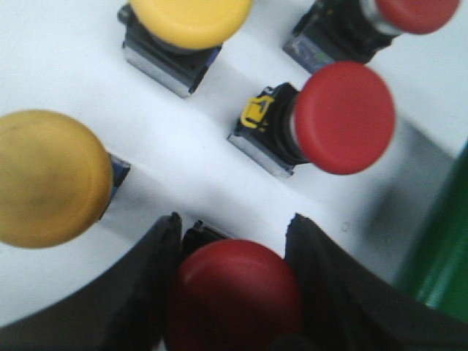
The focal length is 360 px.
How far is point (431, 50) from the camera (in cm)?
22.2
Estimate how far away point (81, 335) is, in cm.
6.0
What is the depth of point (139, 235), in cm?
17.5
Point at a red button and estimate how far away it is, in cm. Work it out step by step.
Position in the image: (234, 292)
Edges: (170, 295), (299, 295)
Size in pixels = 299 - 170 = 129 px
Actual size: about 3.6 cm
Distance = focal length * actual size / size in pixels = 360 * 3.6 / 129 = 10.0 cm
